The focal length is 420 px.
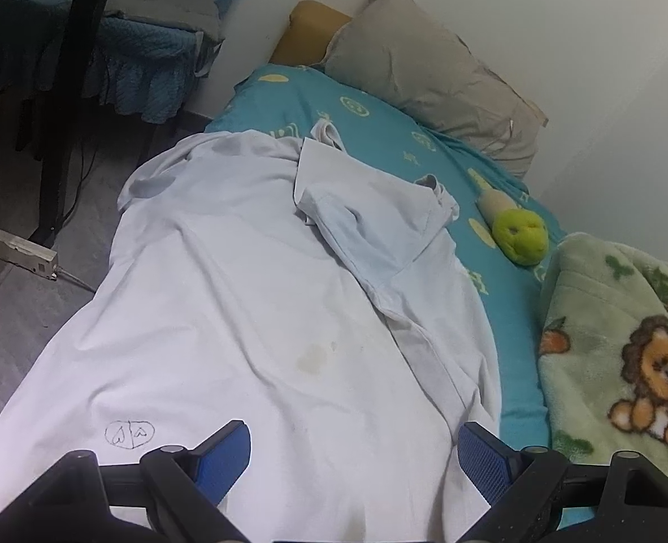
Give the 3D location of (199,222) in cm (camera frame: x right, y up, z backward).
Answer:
(-12.3, 4.7, -37.2)

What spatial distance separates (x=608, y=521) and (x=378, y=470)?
0.225 m

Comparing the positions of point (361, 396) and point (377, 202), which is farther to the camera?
point (377, 202)

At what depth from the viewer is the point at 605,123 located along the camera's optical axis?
127.8 centimetres

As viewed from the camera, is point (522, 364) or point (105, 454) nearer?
point (105, 454)

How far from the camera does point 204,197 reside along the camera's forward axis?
40.8cm

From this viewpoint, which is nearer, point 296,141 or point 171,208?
point 171,208

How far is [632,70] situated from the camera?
3.724 ft

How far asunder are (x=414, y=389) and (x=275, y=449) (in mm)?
137

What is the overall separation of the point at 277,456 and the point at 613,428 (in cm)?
39.6

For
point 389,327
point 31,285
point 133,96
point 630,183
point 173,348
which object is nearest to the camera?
point 173,348

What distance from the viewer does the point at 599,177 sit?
4.110 ft

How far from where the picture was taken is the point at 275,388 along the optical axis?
271mm

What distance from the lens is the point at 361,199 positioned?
487 mm

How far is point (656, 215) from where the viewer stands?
98.6 centimetres

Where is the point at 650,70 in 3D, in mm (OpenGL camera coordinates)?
(1136, 802, -1095)

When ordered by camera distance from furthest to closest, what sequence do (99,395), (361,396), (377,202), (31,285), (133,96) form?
(133,96) > (31,285) > (377,202) > (361,396) > (99,395)

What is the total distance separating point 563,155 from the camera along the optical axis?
1382mm

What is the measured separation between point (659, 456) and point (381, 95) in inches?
40.47

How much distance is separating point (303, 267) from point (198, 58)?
30.52 inches

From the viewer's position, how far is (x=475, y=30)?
1.131 m

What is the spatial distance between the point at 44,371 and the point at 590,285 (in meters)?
0.605

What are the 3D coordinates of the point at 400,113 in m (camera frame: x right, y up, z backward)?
(0.171, 0.428, -1.067)
